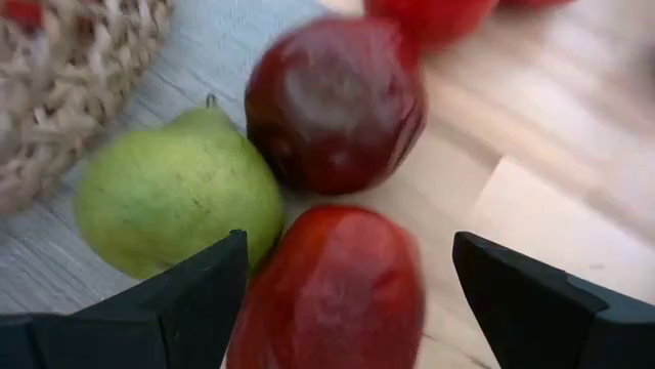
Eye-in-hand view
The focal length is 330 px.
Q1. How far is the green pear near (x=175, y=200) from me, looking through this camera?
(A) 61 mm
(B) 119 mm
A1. B

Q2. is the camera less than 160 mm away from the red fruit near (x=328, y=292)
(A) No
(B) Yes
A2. B

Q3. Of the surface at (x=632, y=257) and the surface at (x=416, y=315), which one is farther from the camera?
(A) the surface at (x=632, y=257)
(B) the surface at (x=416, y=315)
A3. A

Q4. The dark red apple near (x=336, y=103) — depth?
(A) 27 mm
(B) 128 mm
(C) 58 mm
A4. B

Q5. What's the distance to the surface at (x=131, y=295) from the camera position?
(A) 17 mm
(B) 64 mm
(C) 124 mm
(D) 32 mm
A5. B

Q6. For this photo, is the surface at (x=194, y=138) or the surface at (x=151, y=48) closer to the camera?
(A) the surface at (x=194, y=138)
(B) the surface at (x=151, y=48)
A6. A

